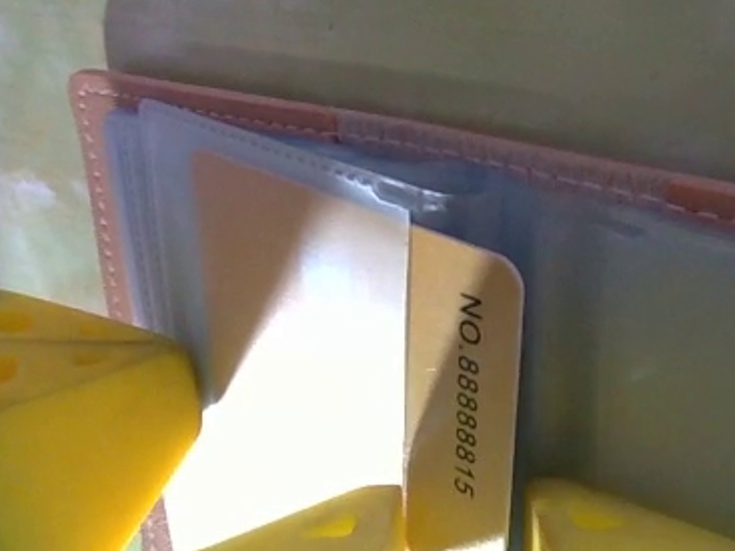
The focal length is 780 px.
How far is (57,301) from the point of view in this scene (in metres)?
0.18

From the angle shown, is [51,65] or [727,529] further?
[51,65]

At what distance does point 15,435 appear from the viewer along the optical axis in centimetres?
9.7

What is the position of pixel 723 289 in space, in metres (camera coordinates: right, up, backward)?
(0.034, -0.001, -0.072)

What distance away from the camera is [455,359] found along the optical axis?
0.277 feet

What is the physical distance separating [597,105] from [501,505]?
1.77 inches

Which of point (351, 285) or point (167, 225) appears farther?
point (167, 225)

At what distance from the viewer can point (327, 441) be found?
0.11 metres

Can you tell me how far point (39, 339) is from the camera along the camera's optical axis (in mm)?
117

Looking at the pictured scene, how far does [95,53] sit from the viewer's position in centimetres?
13.3

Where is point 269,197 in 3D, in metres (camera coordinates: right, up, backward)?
(-0.013, 0.010, -0.105)

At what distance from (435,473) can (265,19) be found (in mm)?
62

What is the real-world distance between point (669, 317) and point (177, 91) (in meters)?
0.08

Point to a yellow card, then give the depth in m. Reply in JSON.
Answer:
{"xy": [457, 403], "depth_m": 0.087}

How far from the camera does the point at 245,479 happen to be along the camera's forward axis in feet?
0.44

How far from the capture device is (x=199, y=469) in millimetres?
145

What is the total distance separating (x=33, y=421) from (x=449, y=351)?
5.2 cm

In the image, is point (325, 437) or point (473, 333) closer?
point (473, 333)
